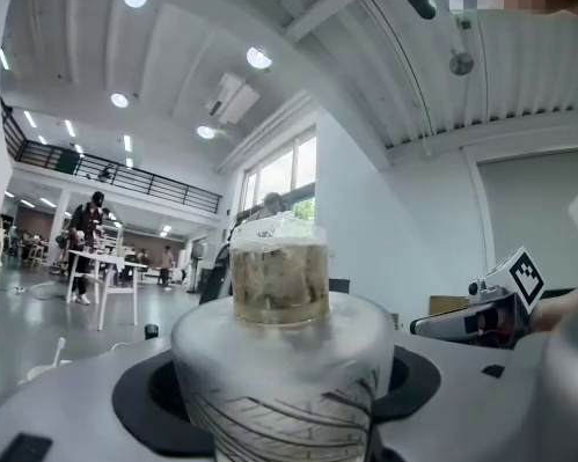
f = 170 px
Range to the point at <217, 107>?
3.73 metres.
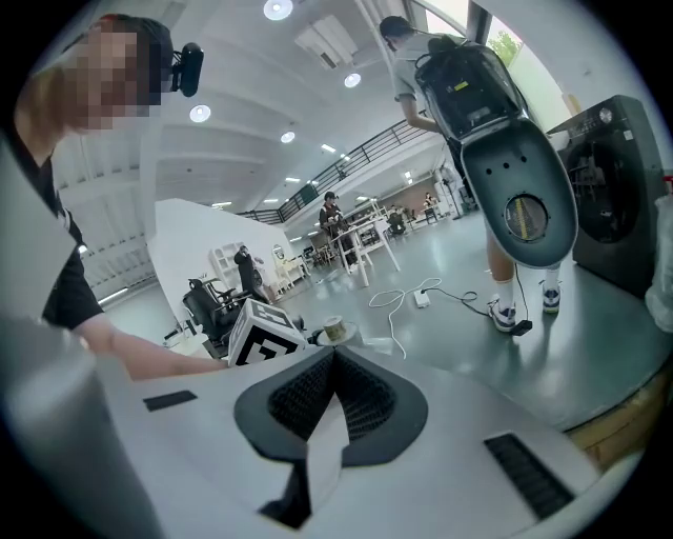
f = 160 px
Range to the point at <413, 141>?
4.06 metres.
